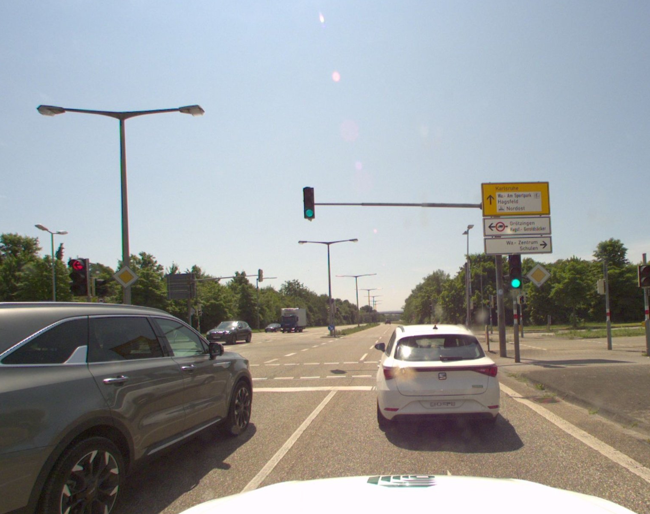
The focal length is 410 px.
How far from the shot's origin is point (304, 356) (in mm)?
17964

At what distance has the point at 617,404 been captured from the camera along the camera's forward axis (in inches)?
211

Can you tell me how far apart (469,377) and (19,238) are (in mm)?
67607

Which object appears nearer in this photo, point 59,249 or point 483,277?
point 483,277

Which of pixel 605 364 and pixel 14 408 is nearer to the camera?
pixel 14 408

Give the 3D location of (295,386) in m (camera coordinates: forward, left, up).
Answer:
(9.62, 0.62, -3.00)

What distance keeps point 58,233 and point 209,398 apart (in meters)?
29.2

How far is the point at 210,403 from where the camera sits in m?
4.89

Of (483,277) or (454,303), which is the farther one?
(454,303)

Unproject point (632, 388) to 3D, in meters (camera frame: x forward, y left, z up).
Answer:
(6.43, -5.55, -2.28)

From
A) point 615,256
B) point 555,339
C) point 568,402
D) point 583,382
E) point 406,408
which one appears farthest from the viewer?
point 615,256

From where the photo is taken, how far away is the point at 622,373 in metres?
8.21

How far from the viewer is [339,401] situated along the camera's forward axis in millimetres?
7563

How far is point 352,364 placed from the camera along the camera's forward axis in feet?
46.8

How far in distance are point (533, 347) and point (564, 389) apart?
12.4m

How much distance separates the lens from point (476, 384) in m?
4.69

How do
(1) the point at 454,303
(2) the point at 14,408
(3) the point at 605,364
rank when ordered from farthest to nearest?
(1) the point at 454,303, (3) the point at 605,364, (2) the point at 14,408

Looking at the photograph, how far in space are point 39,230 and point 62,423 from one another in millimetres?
29915

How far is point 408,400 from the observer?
4759mm

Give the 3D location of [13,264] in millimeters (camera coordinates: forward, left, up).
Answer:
(54876, 34849, -1367)

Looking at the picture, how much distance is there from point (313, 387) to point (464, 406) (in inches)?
210

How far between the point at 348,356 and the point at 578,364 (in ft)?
29.9

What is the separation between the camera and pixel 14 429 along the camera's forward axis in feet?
8.57
